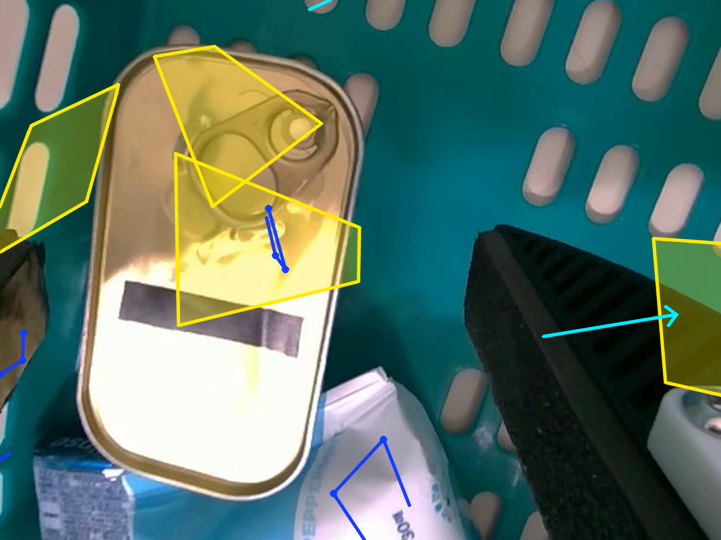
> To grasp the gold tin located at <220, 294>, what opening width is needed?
I'd put it at 0.057 m.
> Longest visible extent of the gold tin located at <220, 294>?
It's 0.102 m long.
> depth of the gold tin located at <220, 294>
I'd estimate 0.134 m.
